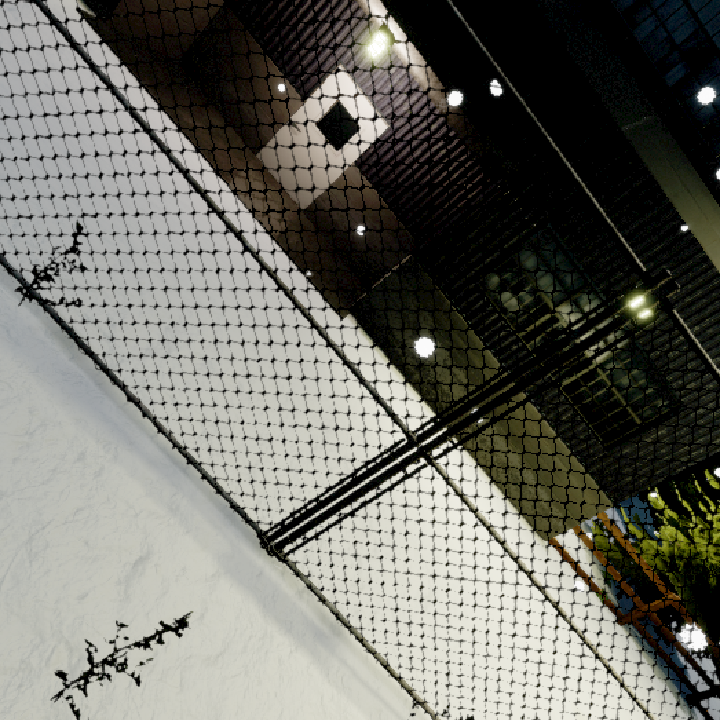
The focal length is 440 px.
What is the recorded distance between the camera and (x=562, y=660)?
609 centimetres

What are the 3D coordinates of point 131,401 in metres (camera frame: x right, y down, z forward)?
(-1.56, 0.28, 3.12)

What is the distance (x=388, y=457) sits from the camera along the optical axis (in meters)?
2.85

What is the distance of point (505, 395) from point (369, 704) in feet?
7.95

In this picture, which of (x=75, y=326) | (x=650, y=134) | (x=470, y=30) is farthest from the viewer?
(x=650, y=134)

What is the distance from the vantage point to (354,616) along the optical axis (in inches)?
141

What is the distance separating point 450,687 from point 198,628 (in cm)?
258

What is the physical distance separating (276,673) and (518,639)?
3.96 metres

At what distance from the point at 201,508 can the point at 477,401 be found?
199 cm

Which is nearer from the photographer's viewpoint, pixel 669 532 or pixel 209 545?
pixel 209 545

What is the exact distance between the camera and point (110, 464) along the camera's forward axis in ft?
9.11

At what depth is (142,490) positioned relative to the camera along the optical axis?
9.31 feet

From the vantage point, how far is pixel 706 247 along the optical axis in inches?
255

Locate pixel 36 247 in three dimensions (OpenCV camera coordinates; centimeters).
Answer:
(-239, -84, 336)

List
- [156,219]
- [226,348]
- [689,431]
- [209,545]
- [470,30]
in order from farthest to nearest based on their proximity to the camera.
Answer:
[689,431]
[156,219]
[226,348]
[209,545]
[470,30]

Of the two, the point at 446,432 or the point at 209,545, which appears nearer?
the point at 446,432

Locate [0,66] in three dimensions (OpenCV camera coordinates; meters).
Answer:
(-3.48, -2.85, 4.37)

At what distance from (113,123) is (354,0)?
543 centimetres

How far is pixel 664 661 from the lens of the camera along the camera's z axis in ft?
34.1

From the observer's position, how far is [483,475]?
27.4 ft

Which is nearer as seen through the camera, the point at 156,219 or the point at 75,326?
the point at 75,326

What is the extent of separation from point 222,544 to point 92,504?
0.86 m

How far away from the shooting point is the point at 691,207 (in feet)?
20.8
